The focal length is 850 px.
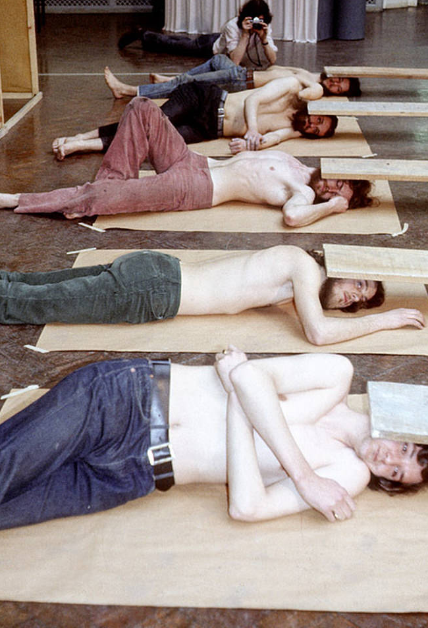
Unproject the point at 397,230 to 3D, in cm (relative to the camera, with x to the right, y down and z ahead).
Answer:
(97, -44, 449)

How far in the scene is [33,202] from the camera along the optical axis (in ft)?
14.8

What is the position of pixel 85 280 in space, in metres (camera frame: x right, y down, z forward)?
(-0.49, -0.13, 3.22)

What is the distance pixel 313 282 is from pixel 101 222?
170cm

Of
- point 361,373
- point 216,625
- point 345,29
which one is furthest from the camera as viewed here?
point 345,29

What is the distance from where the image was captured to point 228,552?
7.39 ft

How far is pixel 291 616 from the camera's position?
6.81 ft

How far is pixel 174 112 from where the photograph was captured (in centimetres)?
576

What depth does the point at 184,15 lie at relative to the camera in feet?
35.0

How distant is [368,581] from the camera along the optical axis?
218cm

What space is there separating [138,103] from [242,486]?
2910 millimetres

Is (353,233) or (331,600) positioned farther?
(353,233)

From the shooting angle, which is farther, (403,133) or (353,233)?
(403,133)

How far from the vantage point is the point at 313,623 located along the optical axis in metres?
2.06

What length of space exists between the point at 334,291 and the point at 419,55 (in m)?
6.50

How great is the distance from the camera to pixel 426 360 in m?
3.23

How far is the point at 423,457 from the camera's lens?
7.71 feet

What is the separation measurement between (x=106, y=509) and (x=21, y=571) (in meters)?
0.29

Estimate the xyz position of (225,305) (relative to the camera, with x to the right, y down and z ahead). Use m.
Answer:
(0.05, -0.03, 3.38)

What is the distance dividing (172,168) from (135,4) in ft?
29.4

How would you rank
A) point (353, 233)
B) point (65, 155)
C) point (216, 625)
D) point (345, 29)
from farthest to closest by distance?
point (345, 29) > point (65, 155) > point (353, 233) > point (216, 625)

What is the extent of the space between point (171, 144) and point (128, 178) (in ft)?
1.00
